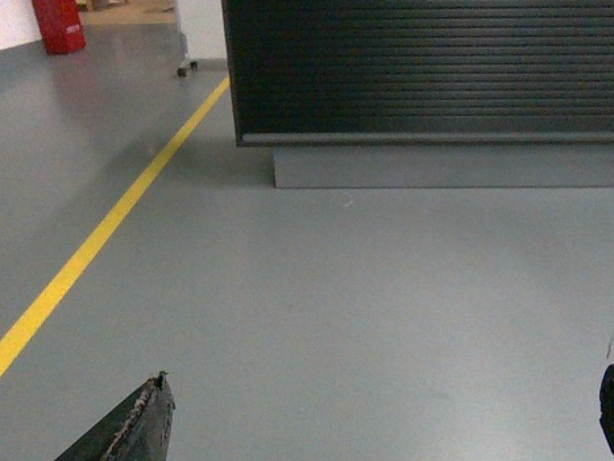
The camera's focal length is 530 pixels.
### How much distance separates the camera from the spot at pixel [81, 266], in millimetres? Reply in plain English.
The range from the camera to the spot at pixel [81, 266] is 1268 mm.

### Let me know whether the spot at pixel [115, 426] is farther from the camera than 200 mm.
Nope

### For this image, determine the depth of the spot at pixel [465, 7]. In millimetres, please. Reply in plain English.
From the lens, the spot at pixel [465, 7] is about 1309 mm away.

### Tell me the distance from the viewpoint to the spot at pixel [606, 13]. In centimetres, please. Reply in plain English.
In camera coordinates, the spot at pixel [606, 13] has a depth of 129.8 cm.

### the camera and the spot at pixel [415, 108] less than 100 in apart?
Yep

